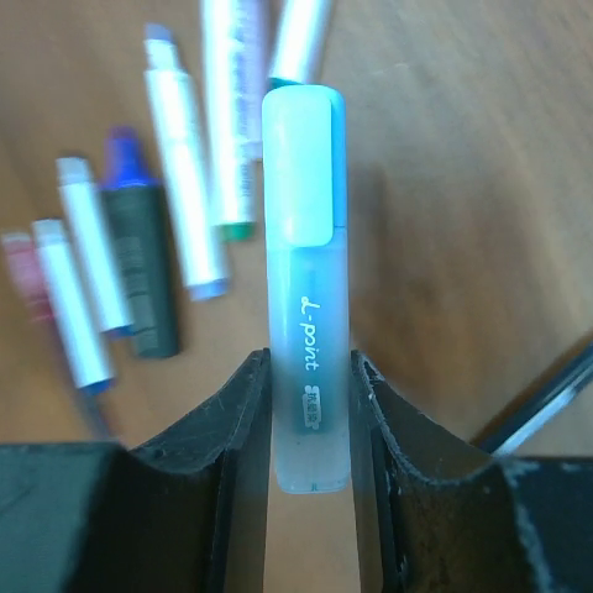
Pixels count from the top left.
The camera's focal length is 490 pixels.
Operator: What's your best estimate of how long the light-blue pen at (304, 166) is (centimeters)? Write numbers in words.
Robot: twelve centimetres
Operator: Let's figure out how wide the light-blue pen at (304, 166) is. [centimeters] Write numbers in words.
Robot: two centimetres
